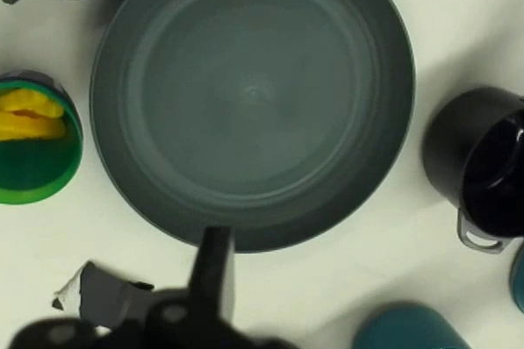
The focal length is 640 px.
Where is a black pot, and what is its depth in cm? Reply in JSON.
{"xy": [506, 147], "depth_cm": 59.8}
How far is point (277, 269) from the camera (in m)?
0.589
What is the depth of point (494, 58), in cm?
57.2
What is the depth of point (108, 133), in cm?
48.8
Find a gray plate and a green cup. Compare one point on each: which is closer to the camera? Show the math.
Gray plate: at (252, 88), depth: about 51.6 cm
Green cup: at (14, 171), depth: about 42.5 cm
Compare the depths: 42.5 < 51.6
Answer: green cup
